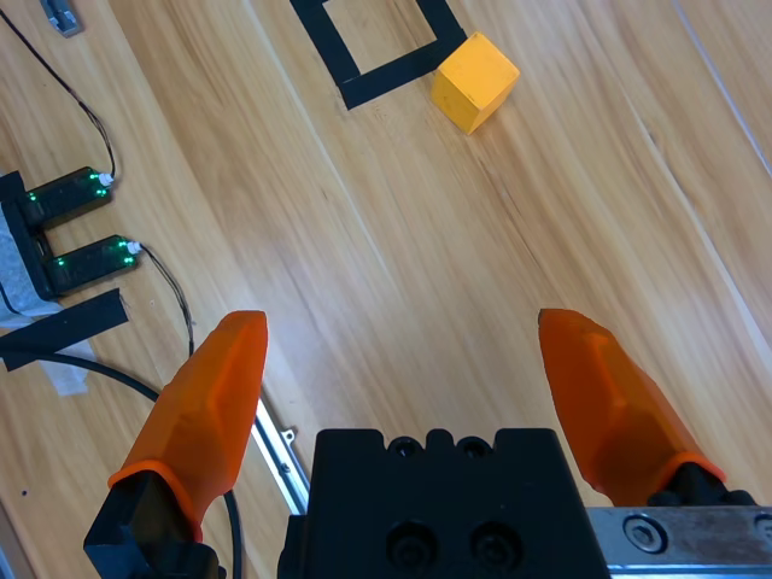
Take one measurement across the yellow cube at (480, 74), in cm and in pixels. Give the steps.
Real span: about 5.4 cm
Edge pixels: (443, 112), (503, 53)
Apparent span = sqrt((503 - 443)^2 + (112 - 53)^2) = 84 px
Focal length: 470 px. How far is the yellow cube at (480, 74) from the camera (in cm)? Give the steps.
Depth = focal length * real span / apparent span = 470 * 5.4 / 84 = 30.2 cm
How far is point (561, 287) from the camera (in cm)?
33.6
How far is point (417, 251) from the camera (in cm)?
33.5
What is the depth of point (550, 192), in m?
0.340
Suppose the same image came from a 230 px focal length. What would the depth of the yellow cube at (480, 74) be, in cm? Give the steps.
Depth = focal length * real span / apparent span = 230 * 5.4 / 84 = 14.8 cm
